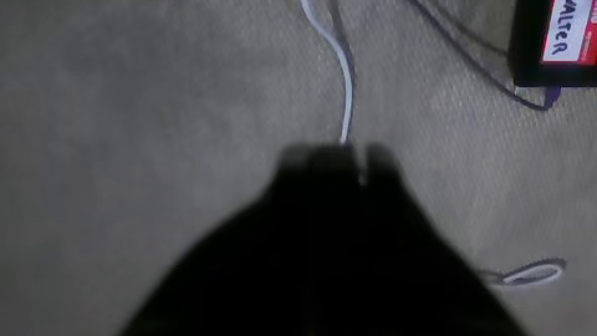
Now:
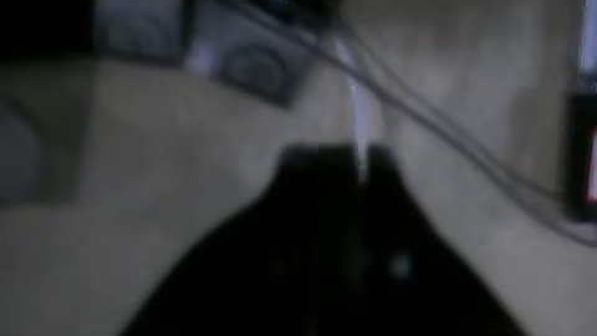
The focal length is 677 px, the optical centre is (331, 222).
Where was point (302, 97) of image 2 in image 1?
out of view
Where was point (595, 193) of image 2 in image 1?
[548, 55]
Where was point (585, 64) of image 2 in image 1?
out of view
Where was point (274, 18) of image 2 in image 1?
out of view
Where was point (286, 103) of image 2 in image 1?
out of view
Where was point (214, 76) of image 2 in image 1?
out of view
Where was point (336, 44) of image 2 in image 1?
out of view
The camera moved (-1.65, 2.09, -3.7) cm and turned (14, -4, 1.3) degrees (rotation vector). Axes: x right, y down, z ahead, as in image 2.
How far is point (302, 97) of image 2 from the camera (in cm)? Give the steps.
Same point in image 1: out of view, so can't triangulate
Depth ≈ 63.7 cm
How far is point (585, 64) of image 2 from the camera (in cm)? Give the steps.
Same point in image 1: out of view, so can't triangulate
Depth ≈ 61.0 cm
